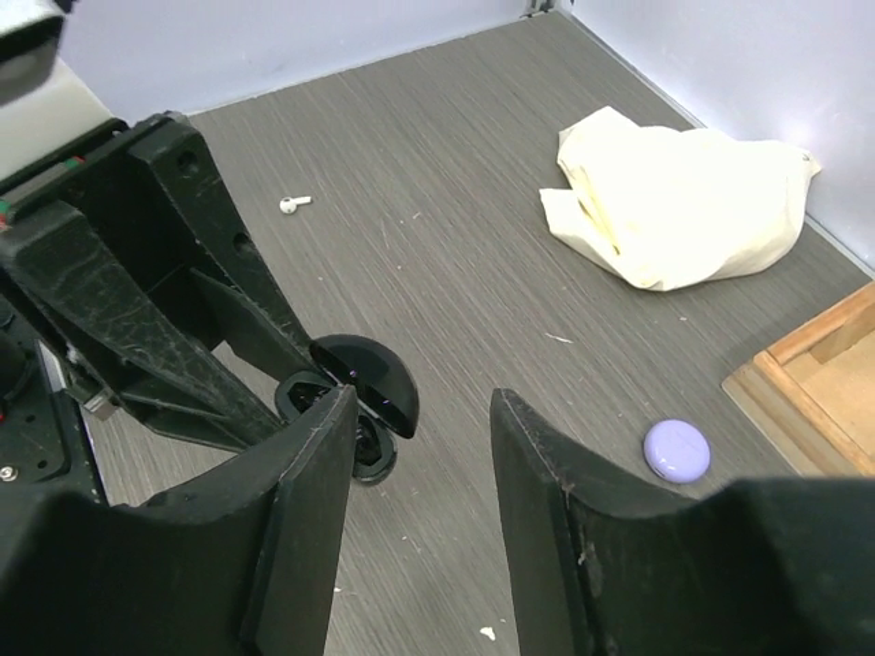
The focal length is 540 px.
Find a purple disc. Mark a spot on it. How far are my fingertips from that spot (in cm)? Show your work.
Where the fingertips would meet: at (422, 398), depth ≈ 14.9 cm
Purple disc: at (676, 447), depth ≈ 40.9 cm
Ahead = object depth - fingertip depth = 40.9 - 14.9 = 26.0 cm
Right of the fingertips ≈ 19.0 cm
Down from the fingertips ≈ 6.9 cm
Distance = √(ahead² + right² + down²) = √(26.0² + 19.0² + 6.9²) = 32.9 cm
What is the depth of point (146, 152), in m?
0.163
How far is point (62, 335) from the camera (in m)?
0.166
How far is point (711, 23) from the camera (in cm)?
60.1
